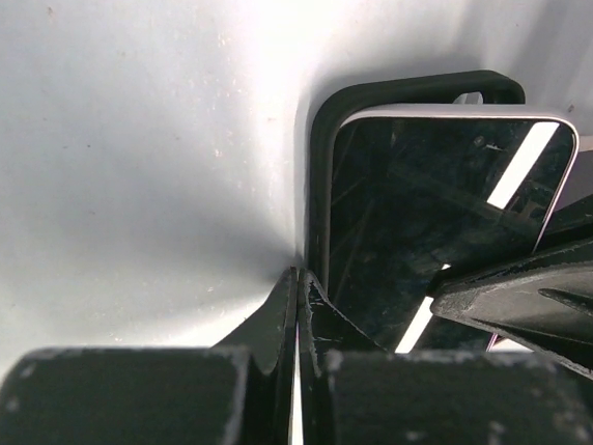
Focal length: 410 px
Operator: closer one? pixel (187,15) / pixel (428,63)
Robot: Pixel (187,15).
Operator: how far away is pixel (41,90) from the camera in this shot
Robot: Roughly 8.3 cm.
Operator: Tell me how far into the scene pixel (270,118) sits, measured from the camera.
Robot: Roughly 11.3 cm.
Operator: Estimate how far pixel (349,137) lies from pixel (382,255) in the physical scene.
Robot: Roughly 4.6 cm.
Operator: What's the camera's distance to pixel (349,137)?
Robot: Roughly 11.4 cm.
